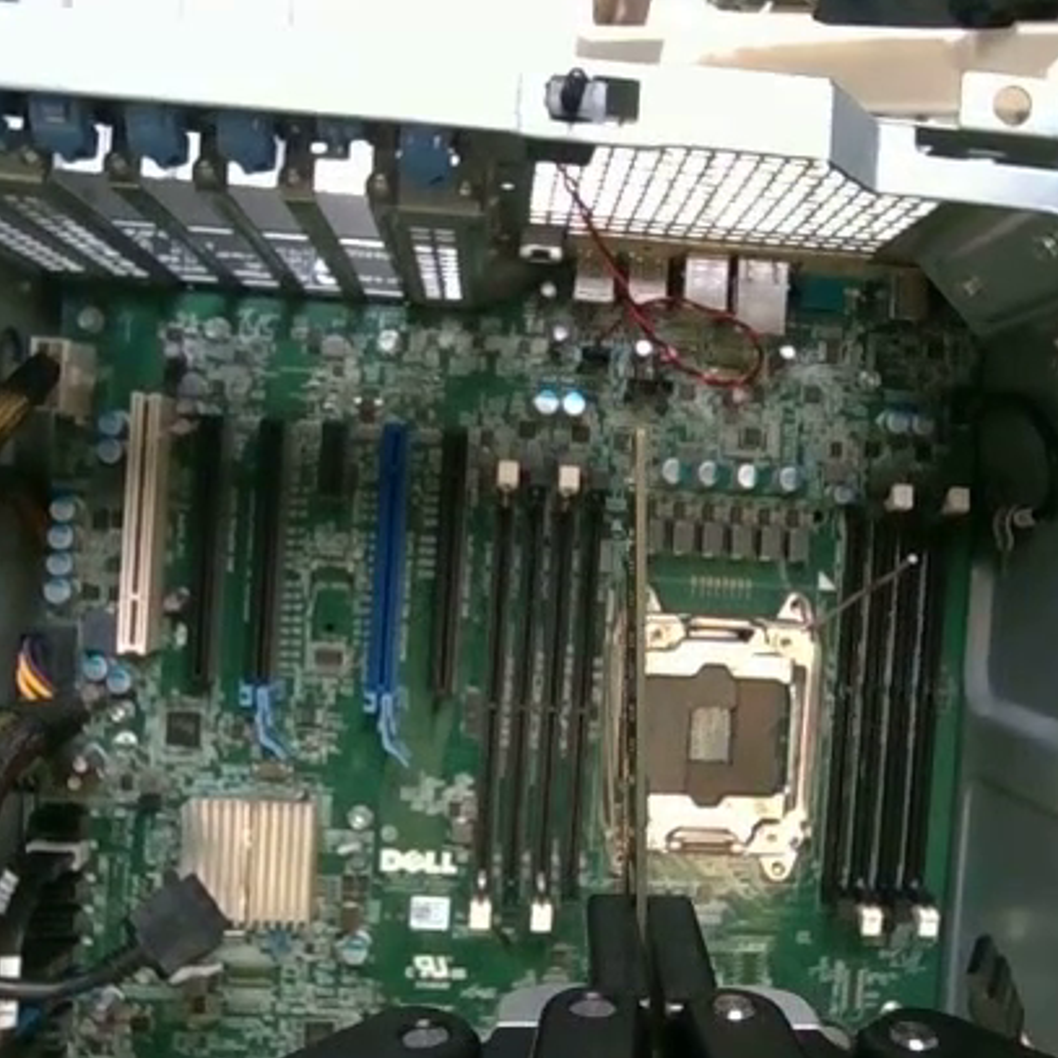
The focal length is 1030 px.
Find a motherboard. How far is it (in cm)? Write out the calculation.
Position in the image: (378, 554)
Endpoints: (107, 704), (957, 682)
Apparent span = √((957 - 107)² + (704 - 682)²) = 850 px
Physical span ≈ 30.0 cm
Distance = focal length · physical span / apparent span = 1030 · 30.0 / 850 = 36.4 cm
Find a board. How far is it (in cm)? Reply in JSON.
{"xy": [846, 419], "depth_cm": 36.8}
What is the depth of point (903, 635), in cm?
36.8
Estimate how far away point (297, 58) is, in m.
0.202
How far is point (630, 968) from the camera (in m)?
0.124
